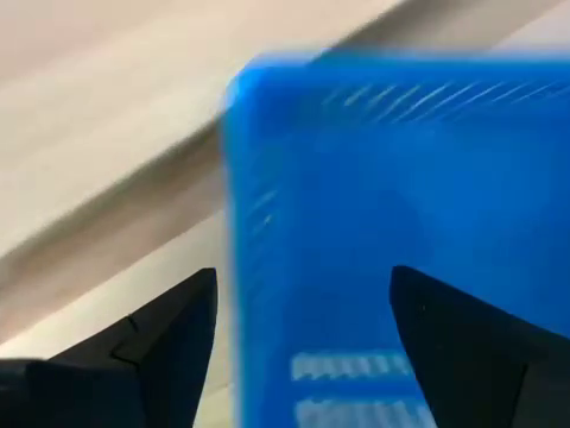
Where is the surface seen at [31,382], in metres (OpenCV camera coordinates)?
(-0.024, 0.016, 0.034)

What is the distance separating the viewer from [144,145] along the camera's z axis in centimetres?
11.6

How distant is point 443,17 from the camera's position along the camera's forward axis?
153 mm

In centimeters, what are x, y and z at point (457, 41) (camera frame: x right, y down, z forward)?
(6.8, -6.8, 15.4)

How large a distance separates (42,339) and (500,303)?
21.6 cm

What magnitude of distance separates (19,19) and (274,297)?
131 millimetres

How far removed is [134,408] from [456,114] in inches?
5.94

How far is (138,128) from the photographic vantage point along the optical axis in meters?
0.12

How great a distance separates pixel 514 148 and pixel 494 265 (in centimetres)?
5.0

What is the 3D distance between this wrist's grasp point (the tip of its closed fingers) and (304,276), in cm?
5.6

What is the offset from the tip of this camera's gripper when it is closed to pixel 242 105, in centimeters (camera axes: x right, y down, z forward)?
(-1.8, -5.3, 0.5)

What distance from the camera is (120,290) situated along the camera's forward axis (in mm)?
178

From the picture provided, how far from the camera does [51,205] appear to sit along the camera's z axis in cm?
12.0

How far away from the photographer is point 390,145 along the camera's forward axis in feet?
0.51

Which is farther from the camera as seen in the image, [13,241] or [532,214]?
[532,214]

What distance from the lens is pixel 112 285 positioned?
0.18m

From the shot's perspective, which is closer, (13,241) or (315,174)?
(13,241)

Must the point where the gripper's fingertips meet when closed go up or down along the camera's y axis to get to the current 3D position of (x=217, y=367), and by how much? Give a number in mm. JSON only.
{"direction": "down", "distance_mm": 55}

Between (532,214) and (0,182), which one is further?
(532,214)

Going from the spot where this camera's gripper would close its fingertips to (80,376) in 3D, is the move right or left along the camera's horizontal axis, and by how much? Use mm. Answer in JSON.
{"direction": "left", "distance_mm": 28}

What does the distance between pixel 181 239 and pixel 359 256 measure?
79mm

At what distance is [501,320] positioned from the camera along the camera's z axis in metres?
0.07

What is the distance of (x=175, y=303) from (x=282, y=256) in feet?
0.28

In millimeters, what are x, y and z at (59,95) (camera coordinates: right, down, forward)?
(-68, -36, 113)

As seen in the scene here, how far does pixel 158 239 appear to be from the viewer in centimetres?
17.3
